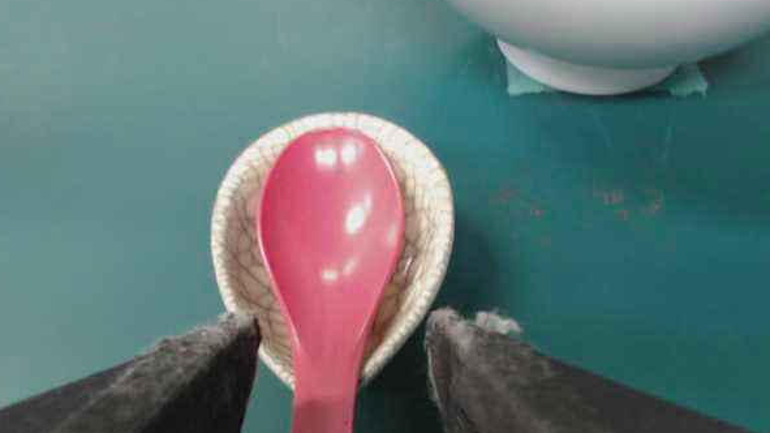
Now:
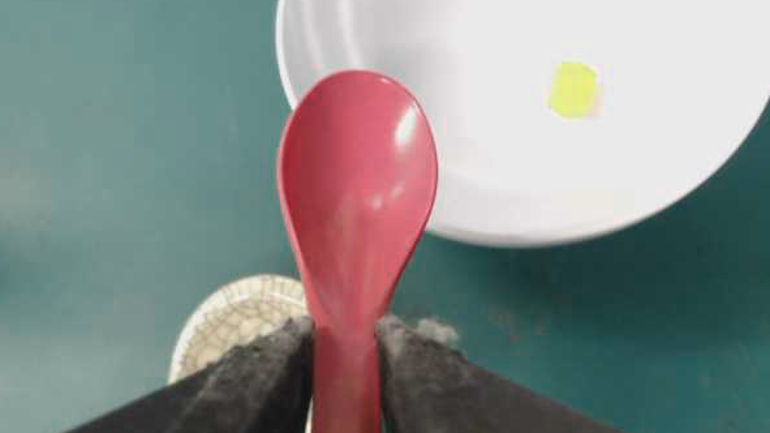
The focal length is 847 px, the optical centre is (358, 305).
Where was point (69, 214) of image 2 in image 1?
[83, 108]
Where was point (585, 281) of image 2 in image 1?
[697, 164]
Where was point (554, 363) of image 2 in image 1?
[678, 238]
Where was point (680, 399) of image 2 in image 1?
out of view
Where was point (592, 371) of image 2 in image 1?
[725, 245]
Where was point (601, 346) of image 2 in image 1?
[730, 222]
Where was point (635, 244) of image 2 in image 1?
[745, 133]
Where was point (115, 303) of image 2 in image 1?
[131, 185]
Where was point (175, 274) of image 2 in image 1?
[208, 159]
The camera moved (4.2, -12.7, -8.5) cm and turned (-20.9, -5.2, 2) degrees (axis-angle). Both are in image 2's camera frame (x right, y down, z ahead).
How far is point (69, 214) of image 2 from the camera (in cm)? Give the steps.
Match in image 1: (83, 108)
Lens distortion: small
Corrected for the turn = (83, 108) rotated by (20.9, 5.2, -2) degrees = (114, -244)
Disparity in y = -244 - 214 = -458 px
Pixels from centre = -244 - 305 = -549 px
Depth = (focal length * move down - pixels from centre * move ahead) / disparity = (847 * (-12.7) - (-549) * (-8.5)) / (-458) = (-10756.9 - 4666.5) / (-458) = -15423.4 / (-458) = 33.7 cm
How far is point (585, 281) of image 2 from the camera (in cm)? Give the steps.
Match in image 1: (697, 164)
Lens distortion: small
Corrected for the turn = (697, 164) rotated by (20.9, 5.2, -2) degrees = (838, -224)
Disparity in y = -224 - 281 = -505 px
Pixels from centre = -224 - 305 = -529 px
Depth = (focal length * move down - pixels from centre * move ahead) / disparity = (847 * (-12.7) - (-529) * (-8.5)) / (-505) = (-10756.9 - 4496.5) / (-505) = -15253.4 / (-505) = 30.2 cm
